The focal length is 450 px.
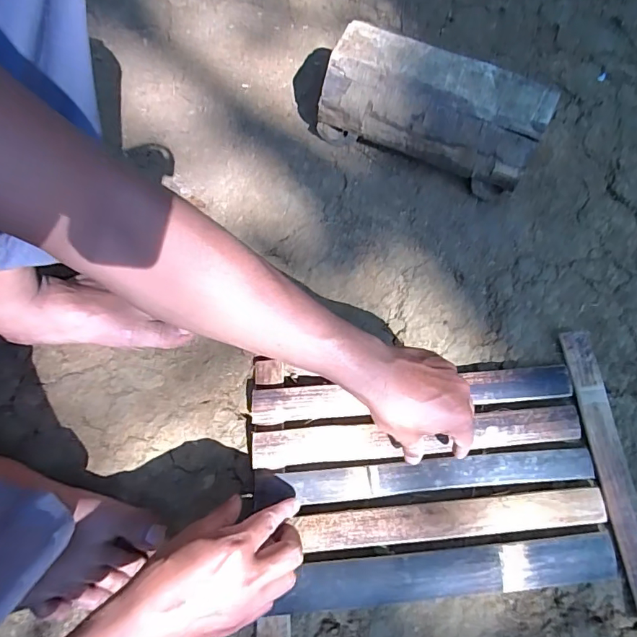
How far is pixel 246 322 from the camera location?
1.108ft

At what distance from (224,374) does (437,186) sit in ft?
1.237

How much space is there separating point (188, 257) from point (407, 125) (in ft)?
1.215

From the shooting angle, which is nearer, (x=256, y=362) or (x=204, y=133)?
(x=256, y=362)

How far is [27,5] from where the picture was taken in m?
0.280

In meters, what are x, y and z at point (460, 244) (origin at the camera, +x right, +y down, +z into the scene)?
(0.191, -0.099, 0.584)

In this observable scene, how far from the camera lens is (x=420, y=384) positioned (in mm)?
379

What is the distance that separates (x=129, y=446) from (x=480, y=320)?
0.424 m

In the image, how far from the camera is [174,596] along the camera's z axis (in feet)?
1.208

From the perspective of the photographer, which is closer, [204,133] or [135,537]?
[135,537]

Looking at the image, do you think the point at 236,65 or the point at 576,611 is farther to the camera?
the point at 236,65

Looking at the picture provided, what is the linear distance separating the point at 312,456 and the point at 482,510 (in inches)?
7.12

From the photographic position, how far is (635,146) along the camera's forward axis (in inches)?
24.13

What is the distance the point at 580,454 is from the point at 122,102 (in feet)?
2.576

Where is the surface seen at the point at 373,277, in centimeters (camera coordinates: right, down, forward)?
(7.1, -5.4, 57.1)

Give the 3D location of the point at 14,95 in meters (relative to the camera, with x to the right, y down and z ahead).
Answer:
(-0.160, -0.119, 0.249)

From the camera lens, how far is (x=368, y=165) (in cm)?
63.5

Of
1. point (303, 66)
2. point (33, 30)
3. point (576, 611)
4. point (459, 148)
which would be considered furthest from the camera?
point (303, 66)

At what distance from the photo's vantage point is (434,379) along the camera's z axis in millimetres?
387

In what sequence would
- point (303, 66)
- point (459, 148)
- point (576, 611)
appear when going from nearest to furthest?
point (576, 611), point (459, 148), point (303, 66)

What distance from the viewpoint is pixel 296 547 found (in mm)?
410

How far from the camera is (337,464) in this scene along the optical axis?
0.487 m

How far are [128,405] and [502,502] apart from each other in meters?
0.412
